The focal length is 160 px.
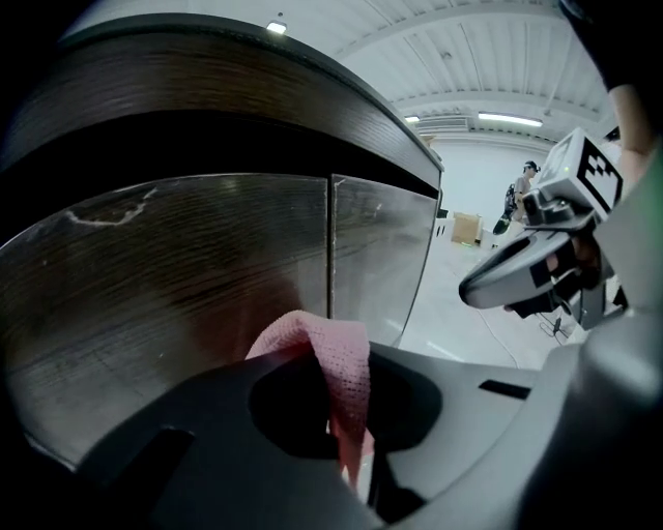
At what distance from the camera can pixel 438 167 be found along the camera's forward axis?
11.39 inches

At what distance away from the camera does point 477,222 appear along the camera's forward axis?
8.524 ft

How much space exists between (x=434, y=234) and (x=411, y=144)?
120.4 cm

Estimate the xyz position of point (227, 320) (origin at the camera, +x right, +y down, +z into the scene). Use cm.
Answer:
(-6.6, 3.4, 8.3)

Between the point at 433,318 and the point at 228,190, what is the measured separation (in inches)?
45.96

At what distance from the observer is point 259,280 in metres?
0.093

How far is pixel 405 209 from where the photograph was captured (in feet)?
0.719

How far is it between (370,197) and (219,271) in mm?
144

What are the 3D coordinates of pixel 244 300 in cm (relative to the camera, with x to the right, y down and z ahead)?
(-5.6, 2.2, 8.9)

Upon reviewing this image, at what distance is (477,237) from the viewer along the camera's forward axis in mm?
2934

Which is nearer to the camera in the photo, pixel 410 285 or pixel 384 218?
pixel 384 218

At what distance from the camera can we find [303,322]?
8.4 cm

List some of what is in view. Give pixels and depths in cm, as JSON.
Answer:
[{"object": "cloth", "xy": [323, 341], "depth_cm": 7.4}]

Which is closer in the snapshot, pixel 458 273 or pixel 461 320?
pixel 461 320

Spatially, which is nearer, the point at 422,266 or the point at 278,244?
the point at 278,244

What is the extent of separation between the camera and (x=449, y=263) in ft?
5.922

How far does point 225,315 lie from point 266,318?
0.099ft

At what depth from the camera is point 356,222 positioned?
14.6cm
